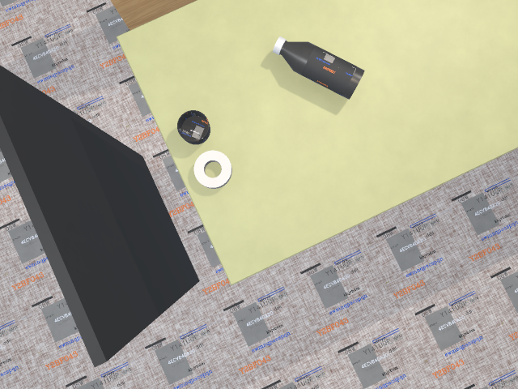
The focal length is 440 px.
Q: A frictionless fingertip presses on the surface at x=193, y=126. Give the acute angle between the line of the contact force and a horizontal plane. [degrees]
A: About 90°
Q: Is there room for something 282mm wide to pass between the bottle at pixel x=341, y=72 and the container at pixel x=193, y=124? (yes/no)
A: No
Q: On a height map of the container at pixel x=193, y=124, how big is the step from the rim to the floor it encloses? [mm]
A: About 30mm
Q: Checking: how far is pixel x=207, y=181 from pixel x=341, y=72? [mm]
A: About 304mm
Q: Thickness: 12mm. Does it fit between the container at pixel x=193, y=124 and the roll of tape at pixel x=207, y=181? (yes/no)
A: Yes
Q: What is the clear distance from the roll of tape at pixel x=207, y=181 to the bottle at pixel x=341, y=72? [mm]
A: About 197mm
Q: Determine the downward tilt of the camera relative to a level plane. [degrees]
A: About 85°
